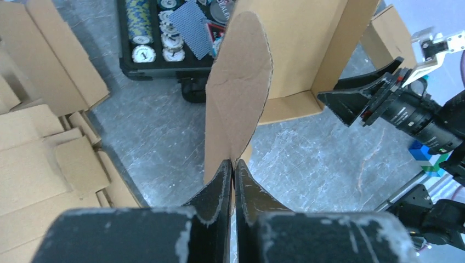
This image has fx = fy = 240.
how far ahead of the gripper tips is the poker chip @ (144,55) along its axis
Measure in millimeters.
About 284 millimetres.
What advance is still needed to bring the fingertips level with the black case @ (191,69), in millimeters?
About 266 millimetres.
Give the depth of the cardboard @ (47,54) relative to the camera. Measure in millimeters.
About 359 millimetres.
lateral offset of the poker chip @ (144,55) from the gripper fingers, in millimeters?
155 millimetres left.
